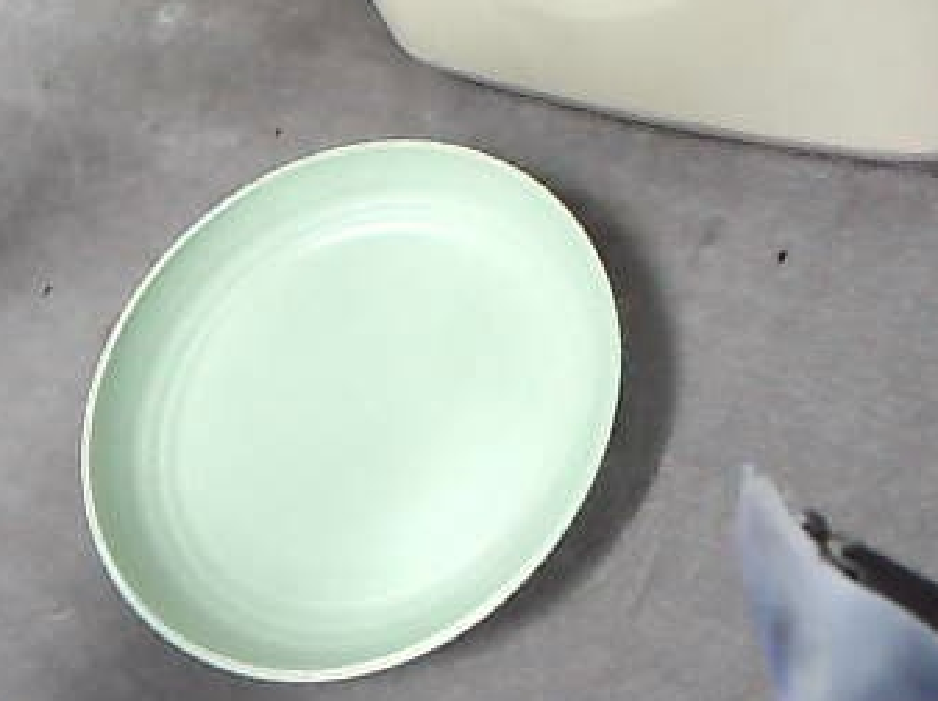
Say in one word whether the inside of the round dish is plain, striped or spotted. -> Plain
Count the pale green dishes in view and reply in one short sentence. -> There is one pale green dish.
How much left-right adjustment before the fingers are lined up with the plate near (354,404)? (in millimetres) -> From here, 13 millimetres right.
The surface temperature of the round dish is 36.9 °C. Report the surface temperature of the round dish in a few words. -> 36.9 °C
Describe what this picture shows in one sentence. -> An empty, round, pale green plate lies on a grey surface, with part of a cream-coloured object at the top right and a bluish tip with a dark rod at the bottom right.
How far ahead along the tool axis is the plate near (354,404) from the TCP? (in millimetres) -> 280 millimetres more.
